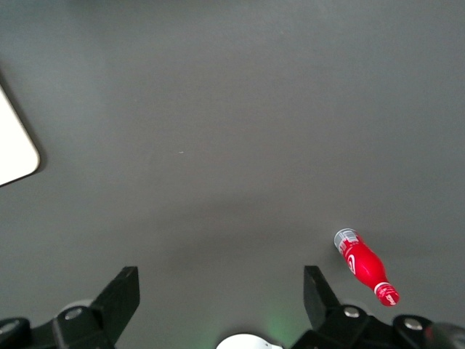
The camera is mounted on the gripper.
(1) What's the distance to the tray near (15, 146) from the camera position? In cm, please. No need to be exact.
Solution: 54
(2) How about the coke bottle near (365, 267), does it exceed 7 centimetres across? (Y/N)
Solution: N.
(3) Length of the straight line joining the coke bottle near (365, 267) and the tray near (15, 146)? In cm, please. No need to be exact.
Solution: 69
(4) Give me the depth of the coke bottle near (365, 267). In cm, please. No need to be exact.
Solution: 46
